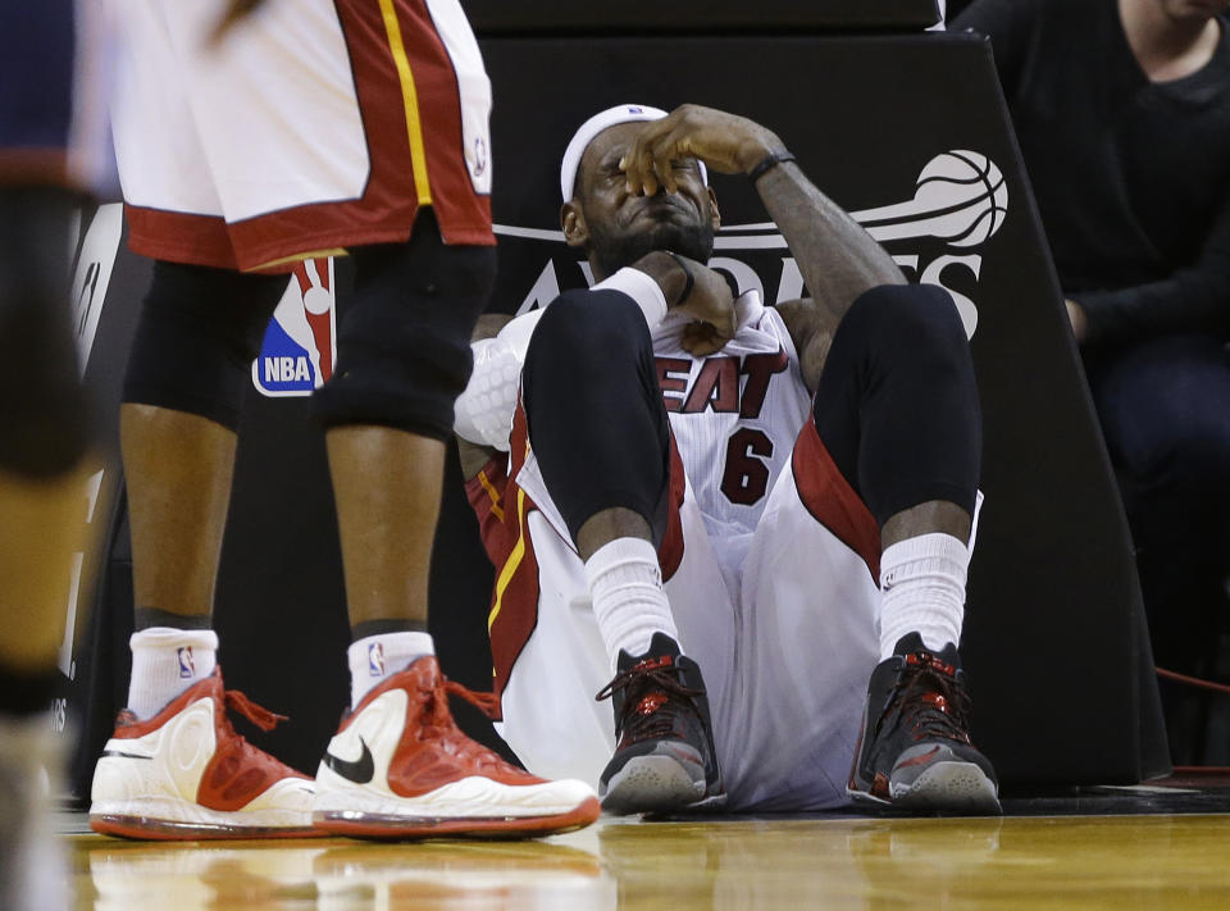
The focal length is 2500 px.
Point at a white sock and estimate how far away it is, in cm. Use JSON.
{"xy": [628, 596], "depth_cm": 311.7}
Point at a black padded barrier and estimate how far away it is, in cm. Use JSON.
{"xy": [937, 233], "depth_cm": 365.9}
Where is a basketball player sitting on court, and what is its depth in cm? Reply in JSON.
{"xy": [728, 500], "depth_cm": 353.6}
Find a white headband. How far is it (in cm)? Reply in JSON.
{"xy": [597, 128], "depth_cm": 366.9}
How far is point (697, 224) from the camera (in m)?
3.658
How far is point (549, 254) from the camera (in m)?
3.722
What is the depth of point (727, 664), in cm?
337.5
